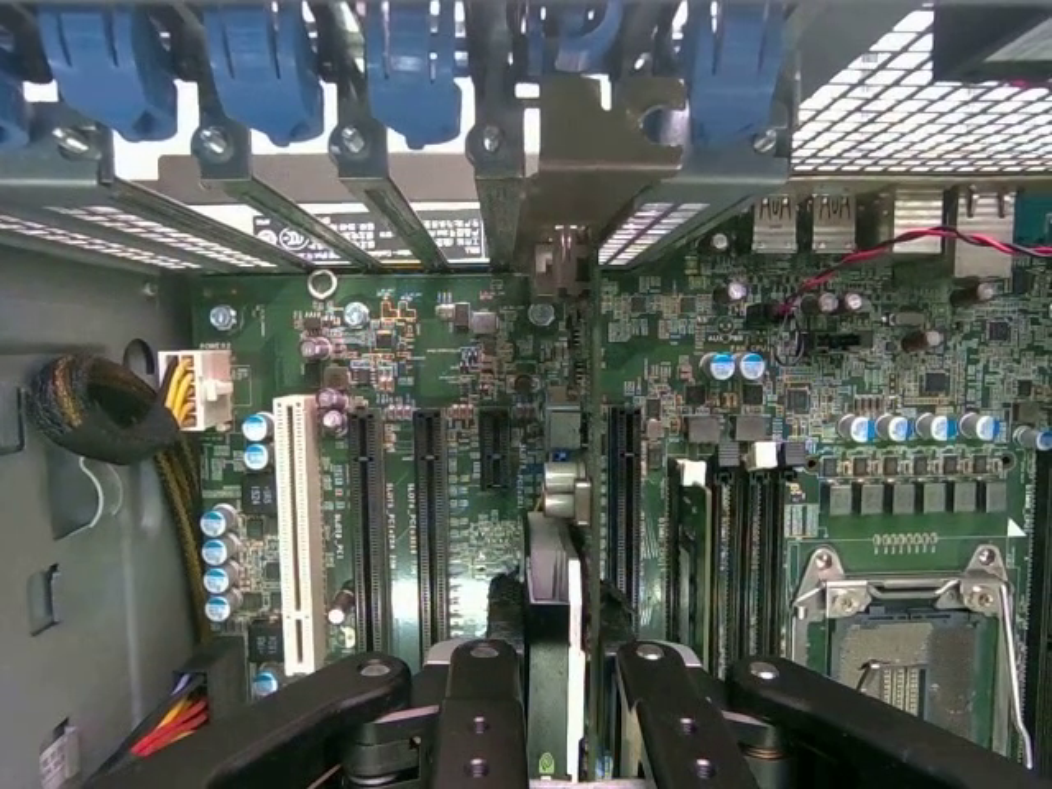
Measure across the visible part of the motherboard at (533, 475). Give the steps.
Real span: about 27.4 cm
Endpoints: (204, 455), (1034, 507)
Span in the image = sqrt((1034 - 204)^2 + (507 - 455)^2) = 832 px
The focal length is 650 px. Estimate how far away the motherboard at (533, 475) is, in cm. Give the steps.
Depth = focal length * real span / span in the image = 650 * 27.4 / 832 = 21.4 cm
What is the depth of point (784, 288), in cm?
20.7
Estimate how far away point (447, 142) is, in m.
0.092
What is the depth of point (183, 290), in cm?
20.1
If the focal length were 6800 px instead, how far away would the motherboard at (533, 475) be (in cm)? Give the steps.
Depth = focal length * real span / span in the image = 6800 * 27.4 / 832 = 223.9 cm
